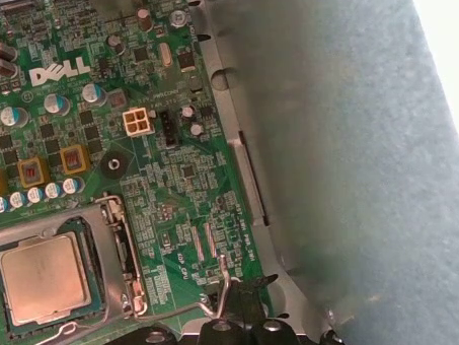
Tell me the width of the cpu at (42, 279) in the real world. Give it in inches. 1.3 inches
